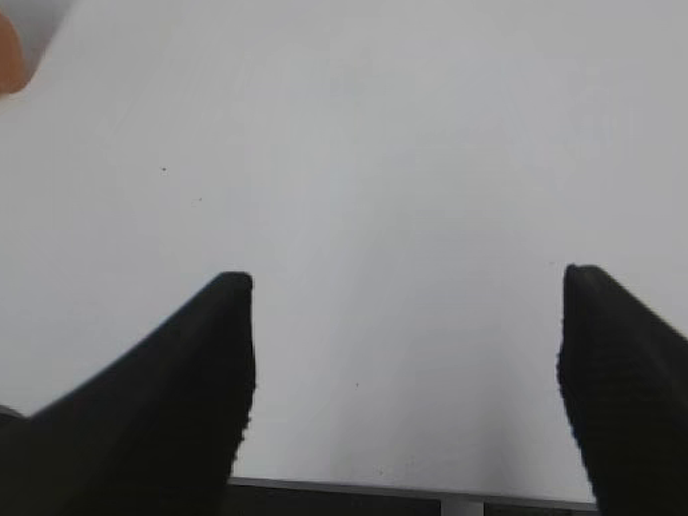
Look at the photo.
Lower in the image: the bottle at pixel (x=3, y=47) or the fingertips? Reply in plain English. In the image, the fingertips appear lower than the bottle at pixel (x=3, y=47).
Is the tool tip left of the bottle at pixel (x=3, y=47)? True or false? false
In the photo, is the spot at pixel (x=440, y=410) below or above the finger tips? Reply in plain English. In the photo, the spot at pixel (x=440, y=410) is below the finger tips.
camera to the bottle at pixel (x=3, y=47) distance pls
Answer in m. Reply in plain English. Close to 0.409m.
